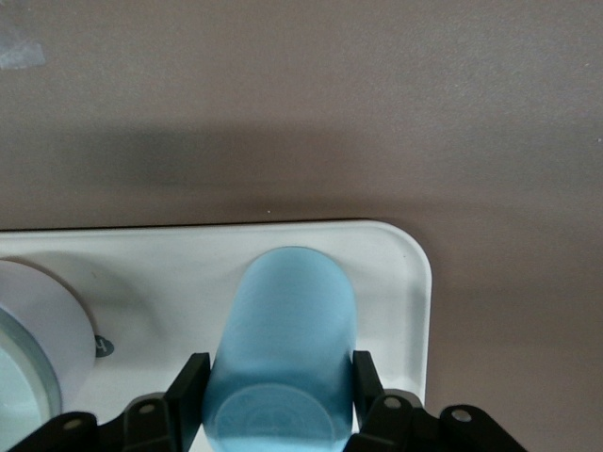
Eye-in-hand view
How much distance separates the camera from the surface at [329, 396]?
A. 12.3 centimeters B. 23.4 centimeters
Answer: A
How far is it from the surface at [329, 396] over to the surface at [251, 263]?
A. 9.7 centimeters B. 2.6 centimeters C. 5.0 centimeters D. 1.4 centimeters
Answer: A
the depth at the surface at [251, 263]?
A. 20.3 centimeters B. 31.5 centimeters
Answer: A
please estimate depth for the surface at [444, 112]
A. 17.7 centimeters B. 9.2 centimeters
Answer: A
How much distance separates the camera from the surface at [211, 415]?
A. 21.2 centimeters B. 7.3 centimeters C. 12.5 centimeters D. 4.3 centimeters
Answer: C
